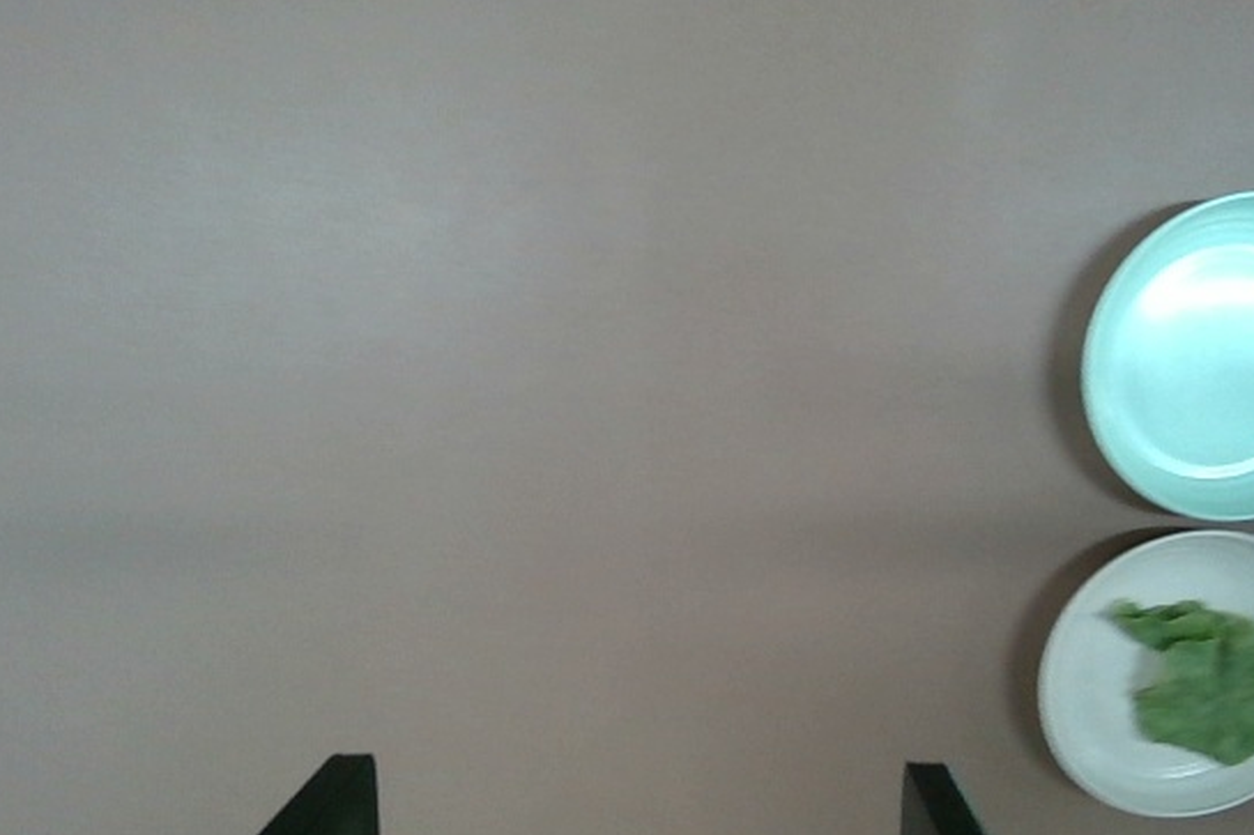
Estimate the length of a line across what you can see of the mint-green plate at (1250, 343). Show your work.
Actual size ~ 19.7 cm
Opposite edges: (1248, 194), (1248, 518)
Size in the image = 518 - 194 = 324 px
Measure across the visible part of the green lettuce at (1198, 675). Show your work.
Actual size ~ 9.4 cm
Opposite edges: (1176, 743), (1220, 612)
Size in the image = sqrt((1220 - 1176)**2 + (743 - 612)**2) = 138 px
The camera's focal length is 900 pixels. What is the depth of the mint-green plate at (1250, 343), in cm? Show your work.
Depth = focal length * actual size / size in the image = 900 * 19.7 / 324 = 54.7 cm
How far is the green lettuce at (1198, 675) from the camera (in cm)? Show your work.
Depth = focal length * actual size / size in the image = 900 * 9.4 / 138 = 61.3 cm
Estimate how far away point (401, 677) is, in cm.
58.9
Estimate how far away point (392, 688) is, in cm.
59.1
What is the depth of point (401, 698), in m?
0.59
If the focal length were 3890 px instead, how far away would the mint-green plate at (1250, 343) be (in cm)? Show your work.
Depth = focal length * actual size / size in the image = 3890 * 19.7 / 324 = 236.5 cm
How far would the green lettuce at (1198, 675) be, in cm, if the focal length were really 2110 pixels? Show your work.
Depth = focal length * actual size / size in the image = 2110 * 9.4 / 138 = 143.7 cm
